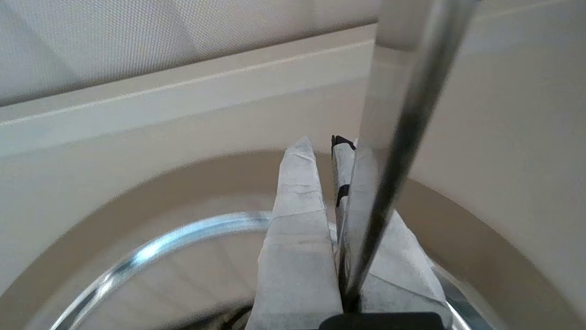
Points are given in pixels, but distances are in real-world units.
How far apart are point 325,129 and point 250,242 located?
0.082m

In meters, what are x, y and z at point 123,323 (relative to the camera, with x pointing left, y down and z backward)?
(0.084, 0.079, -0.170)

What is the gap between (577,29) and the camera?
231mm

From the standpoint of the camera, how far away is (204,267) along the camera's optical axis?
0.180 metres

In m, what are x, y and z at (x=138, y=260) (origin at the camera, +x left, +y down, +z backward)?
(0.082, 0.051, -0.182)

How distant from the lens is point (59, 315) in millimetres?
169

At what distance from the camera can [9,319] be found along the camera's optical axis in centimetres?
17.1

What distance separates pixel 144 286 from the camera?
0.179 meters

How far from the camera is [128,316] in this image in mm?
171

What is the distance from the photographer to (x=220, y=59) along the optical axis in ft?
0.696

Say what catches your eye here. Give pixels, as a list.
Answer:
- flat utensil handle (407,104)

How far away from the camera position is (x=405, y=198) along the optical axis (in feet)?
0.620
